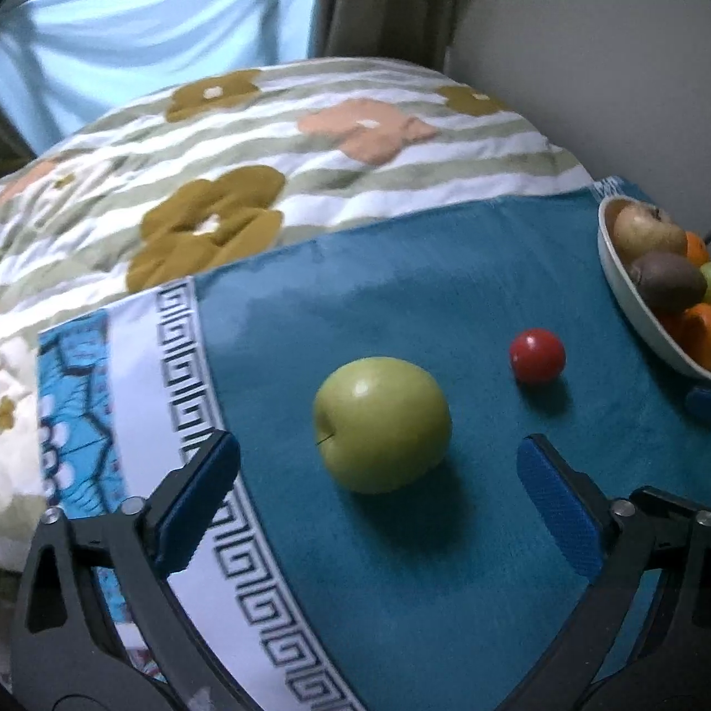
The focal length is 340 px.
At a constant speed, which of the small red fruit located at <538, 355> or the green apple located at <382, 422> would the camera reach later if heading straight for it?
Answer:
the small red fruit
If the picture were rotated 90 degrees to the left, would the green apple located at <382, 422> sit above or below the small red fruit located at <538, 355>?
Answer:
below
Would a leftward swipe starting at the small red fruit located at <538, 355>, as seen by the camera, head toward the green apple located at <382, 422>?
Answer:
yes
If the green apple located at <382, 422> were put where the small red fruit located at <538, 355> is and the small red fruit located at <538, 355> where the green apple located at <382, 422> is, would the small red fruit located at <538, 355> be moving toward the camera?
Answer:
yes
